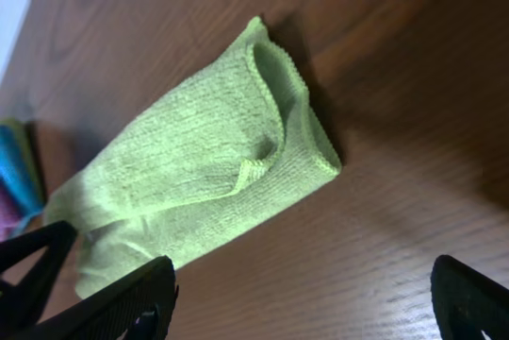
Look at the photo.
(1) how to center the jaws on the cloth at <222, 155>? left or right, up or down, how much
Use cm. Spell it out.
Solution: Left by four centimetres, up by zero centimetres.
